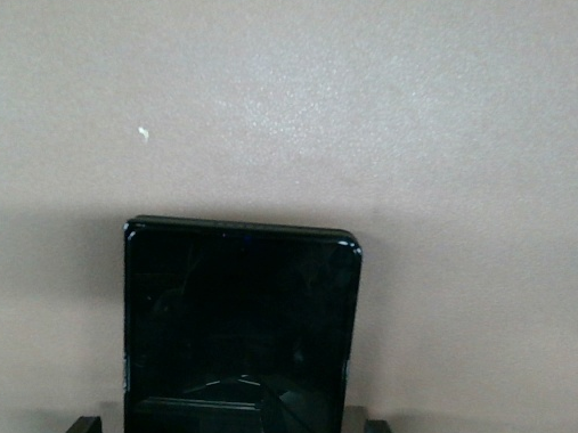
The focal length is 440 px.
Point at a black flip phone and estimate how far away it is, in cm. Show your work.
Pixel: (239, 310)
Endpoints: (126, 373), (346, 374)
Apparent size = √((346 - 126)² + (374 - 373)²) = 220 px
Real size ≈ 6.7 cm
Depth = focal length × real size / apparent size = 440 × 6.7 / 220 = 13.4 cm
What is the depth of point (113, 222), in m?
0.141
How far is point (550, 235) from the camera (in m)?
0.138
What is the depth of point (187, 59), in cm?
13.2
